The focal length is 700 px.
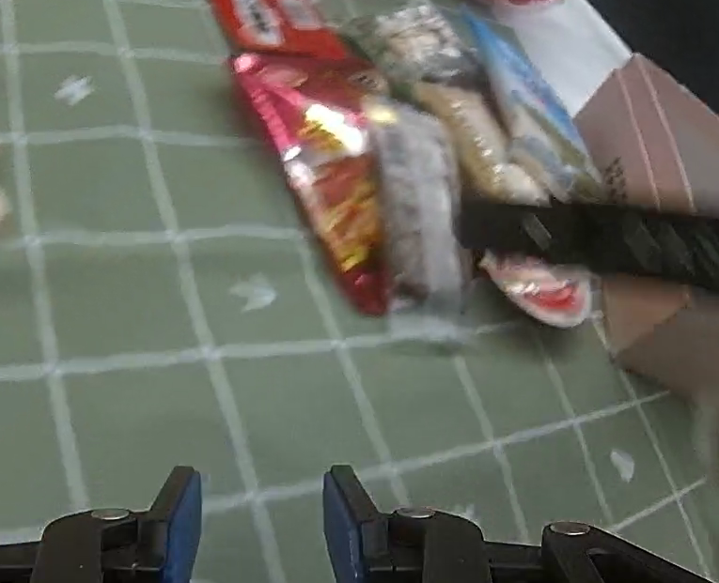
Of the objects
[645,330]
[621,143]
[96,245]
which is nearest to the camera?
[96,245]

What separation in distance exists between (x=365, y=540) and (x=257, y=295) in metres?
0.149

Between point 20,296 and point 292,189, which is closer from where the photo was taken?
point 20,296

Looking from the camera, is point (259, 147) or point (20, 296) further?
point (259, 147)

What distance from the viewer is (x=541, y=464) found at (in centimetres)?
26.6

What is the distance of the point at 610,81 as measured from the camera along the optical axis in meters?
0.425

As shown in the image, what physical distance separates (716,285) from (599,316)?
21.4 centimetres

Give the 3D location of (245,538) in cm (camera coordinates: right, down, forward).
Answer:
(-3.1, 7.1, 19.1)

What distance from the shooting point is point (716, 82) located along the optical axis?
1.965 metres

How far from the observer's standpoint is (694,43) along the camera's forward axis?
2018 millimetres

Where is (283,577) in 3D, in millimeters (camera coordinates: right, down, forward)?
(-20, 83, 190)

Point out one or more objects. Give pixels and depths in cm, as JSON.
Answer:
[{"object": "green checked tablecloth", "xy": [116, 304], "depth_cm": 21.3}]

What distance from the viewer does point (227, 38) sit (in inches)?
12.65

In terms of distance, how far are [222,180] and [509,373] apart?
13.9cm

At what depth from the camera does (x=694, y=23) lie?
200.4 cm

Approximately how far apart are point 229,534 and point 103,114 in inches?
6.58

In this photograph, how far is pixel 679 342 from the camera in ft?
1.013

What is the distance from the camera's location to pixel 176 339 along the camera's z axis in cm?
21.7
